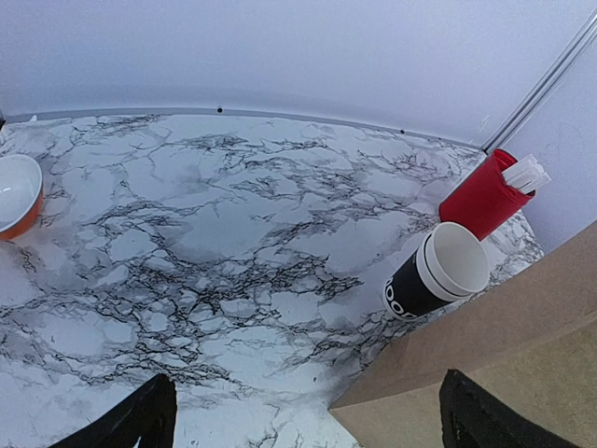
Question: If I drew a straight line from the red cup @ (x=485, y=196) to the point at (x=181, y=29), how long would it be? (in centimeters) Number only.
Answer: 53.7

Question: How far away does the black paper cup @ (x=420, y=285) sit from the point where this was shot? (in centimeters) Number only.
Answer: 32.3

Question: Can you see whether the point at (x=256, y=101) or the point at (x=139, y=363) is farther from the camera?
Answer: point at (x=256, y=101)

Question: does the point at (x=427, y=372) exceed 8 centimeters in distance from the camera
True or false?
Answer: True.

